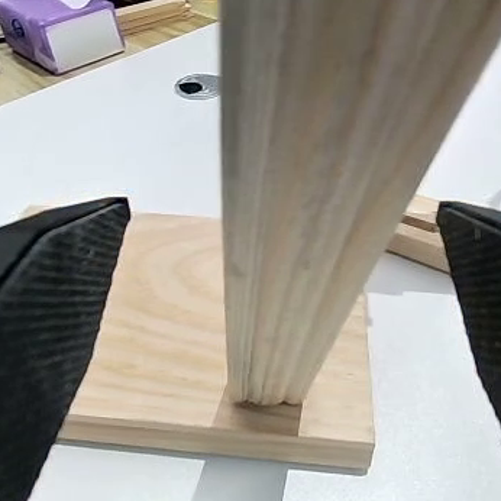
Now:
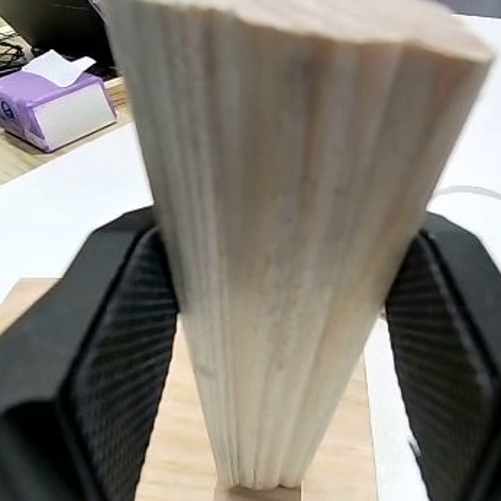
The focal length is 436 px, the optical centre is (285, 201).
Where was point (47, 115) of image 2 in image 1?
[58, 36]
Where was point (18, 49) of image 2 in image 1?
out of view
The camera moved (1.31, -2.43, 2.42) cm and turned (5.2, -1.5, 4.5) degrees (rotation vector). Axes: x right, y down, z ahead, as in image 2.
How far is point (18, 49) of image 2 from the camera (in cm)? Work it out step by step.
Match in image 1: out of view, so can't triangulate
Depth ≈ 89.3 cm
